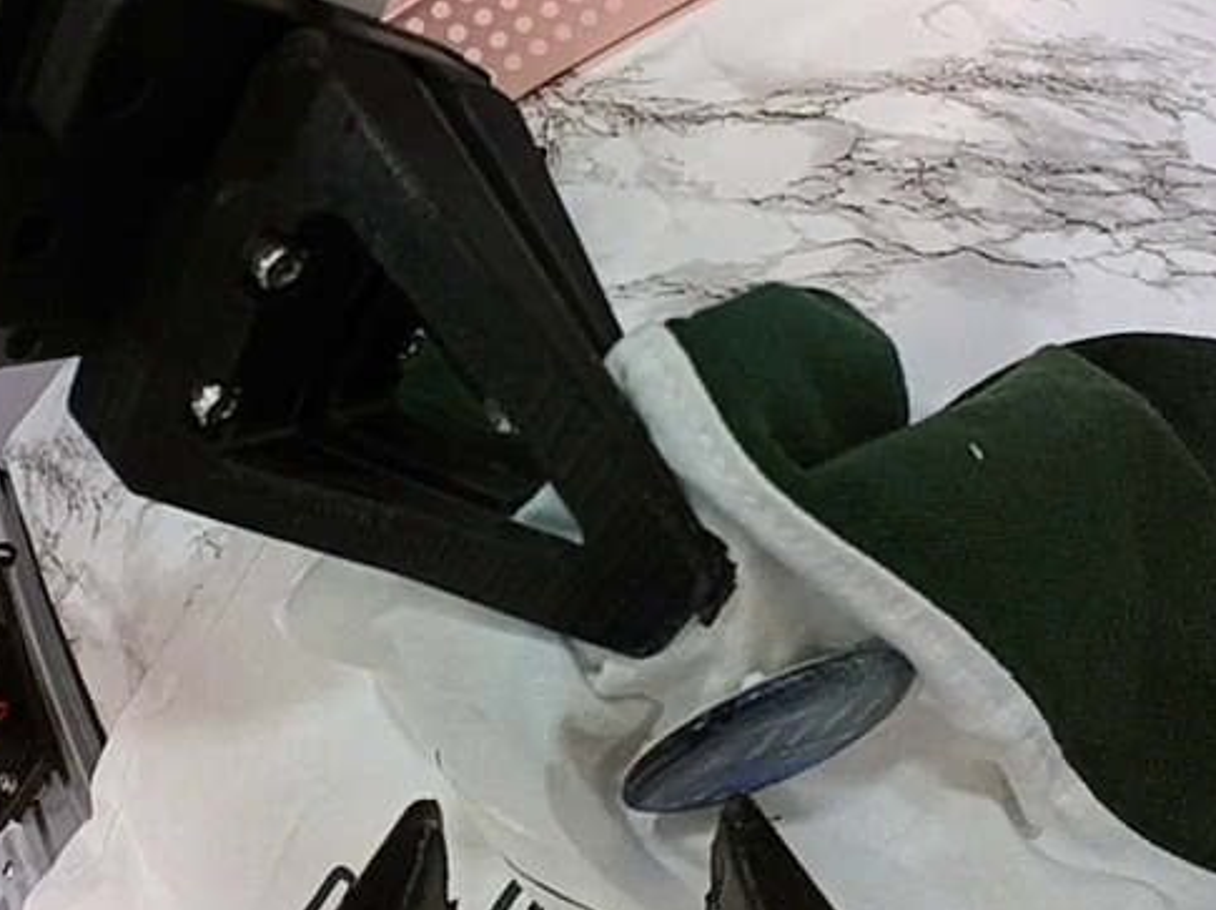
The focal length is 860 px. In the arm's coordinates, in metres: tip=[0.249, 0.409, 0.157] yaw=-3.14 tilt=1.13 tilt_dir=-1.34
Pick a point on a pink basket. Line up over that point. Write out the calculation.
Pink basket: at (527, 8)
Where the gripper would land: (808, 879)
Error right in the image ≈ -0.055 m
Error up in the image ≈ 0.371 m
Image right, in the arm's axes = (cos(yaw), sin(yaw)) = (cos(-3.14), sin(-3.14)) = (-1.000, -0.002)
Image up, in the arm's axes = (-sin(yaw), cos(yaw)) = (0.002, -1.000)
Move = error right * image right + error up * image up = -0.055 * (-1.000, -0.002) + 0.371 * (0.002, -1.000) = (0.056, -0.371) m
New position = tip + move = (0.249, 0.409) + (0.056, -0.371) = (0.305, 0.038) m
Length of the move = sqrt(0.056^2 + (-0.371)^2) = 0.375 m
Lined up before the move (within 0.02 m)? 0.375 >= 0.02, so no
